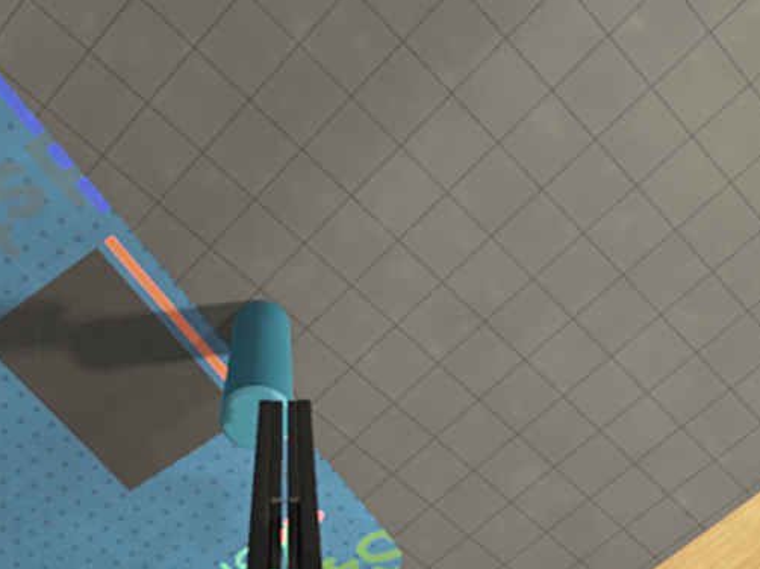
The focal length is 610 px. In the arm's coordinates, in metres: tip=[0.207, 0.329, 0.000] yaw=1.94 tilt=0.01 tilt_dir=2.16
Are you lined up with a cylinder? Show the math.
Cylinder: at (256, 370)
Spot straight below the gripper: (282, 298)
Gap right in the picture: about -0.008 m
Gap up in the picture: about 0.000 m
Picture right, in the arm's axes = (cos(yaw), sin(yaw)) = (cos(1.94), sin(1.94)) = (-0.361, 0.933)
Picture up, in the arm's axes = (-sin(yaw), cos(yaw)) = (-0.933, -0.361)
Move = gap right * picture right + gap up * picture up = -0.008 * (-0.361, 0.933) + 0.000 * (-0.933, -0.361) = (0.003, -0.007) m
New position = tip + move = (0.207, 0.329) + (0.003, -0.007) = (0.210, 0.322) m
Length of the move = sqrt(0.003^2 + (-0.007)^2) = 0.008 m
Lined up (within 0.02 m)? 0.008 < 0.02, so yes
